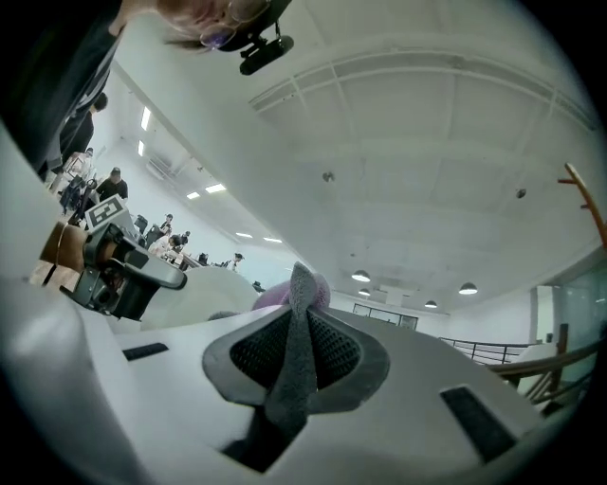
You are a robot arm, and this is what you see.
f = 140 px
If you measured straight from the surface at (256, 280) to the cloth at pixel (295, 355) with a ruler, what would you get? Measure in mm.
Approximately 5915 millimeters
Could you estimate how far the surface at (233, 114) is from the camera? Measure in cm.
Approximately 160.6 centimeters
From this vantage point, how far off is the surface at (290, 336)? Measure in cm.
Approximately 9.6 centimeters
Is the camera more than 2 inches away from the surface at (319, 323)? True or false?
True
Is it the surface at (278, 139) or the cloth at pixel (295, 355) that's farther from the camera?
The surface at (278, 139)
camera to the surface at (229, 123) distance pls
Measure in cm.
Approximately 161.5 centimeters
